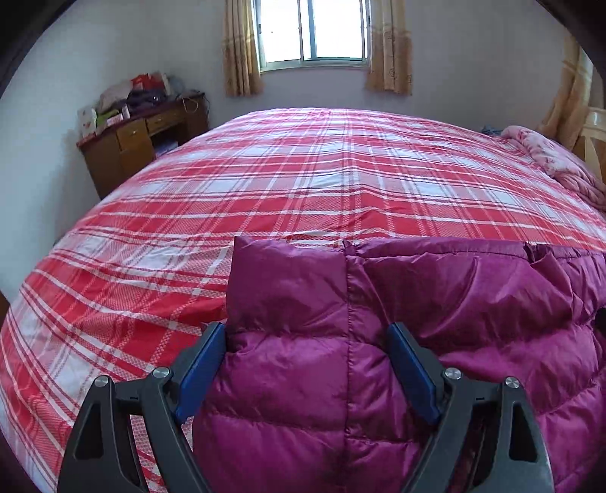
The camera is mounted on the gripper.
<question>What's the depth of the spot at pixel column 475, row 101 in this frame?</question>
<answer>about 1222mm</answer>
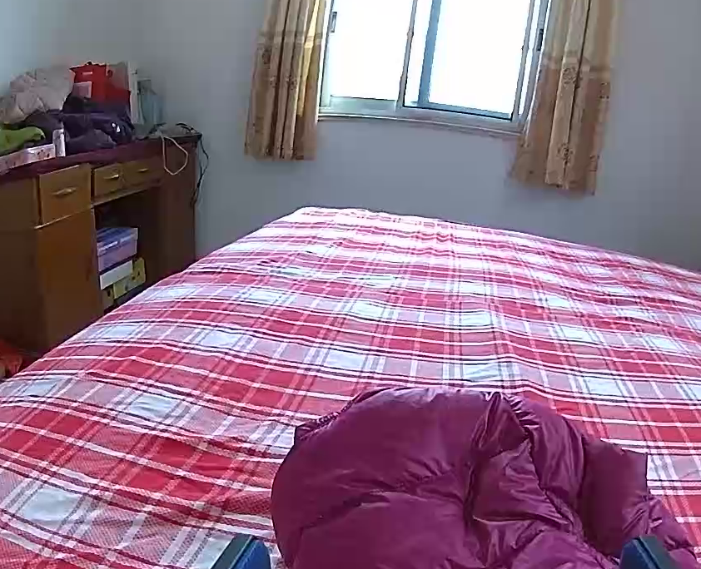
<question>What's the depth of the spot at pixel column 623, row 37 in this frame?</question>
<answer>about 1890mm</answer>
